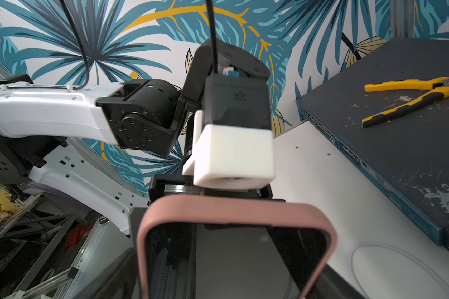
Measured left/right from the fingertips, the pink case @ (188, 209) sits 9 mm to the left.
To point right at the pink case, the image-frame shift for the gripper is up.
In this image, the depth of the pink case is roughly 55 mm.
